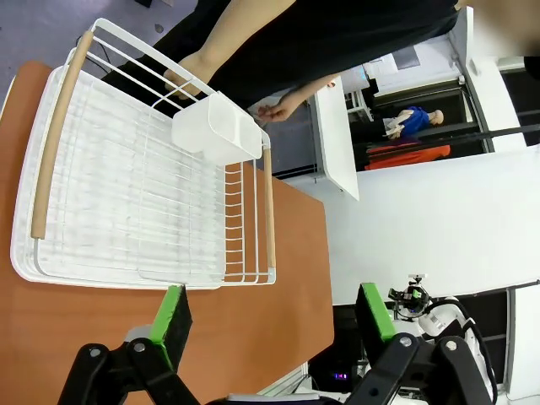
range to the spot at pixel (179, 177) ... 0.571 meters
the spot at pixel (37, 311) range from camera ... 0.292 meters
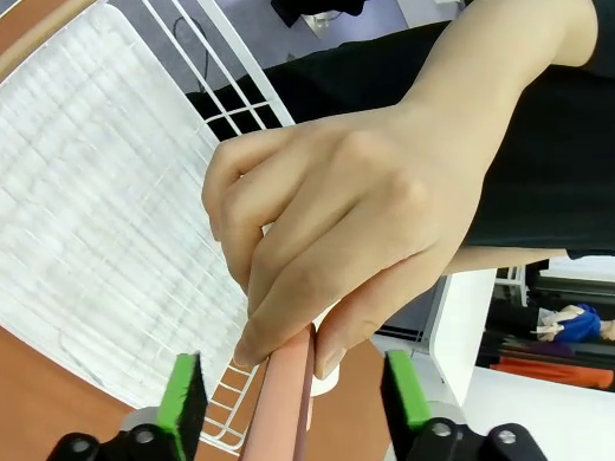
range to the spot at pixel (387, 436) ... 1.008 meters
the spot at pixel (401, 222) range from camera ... 0.147 meters
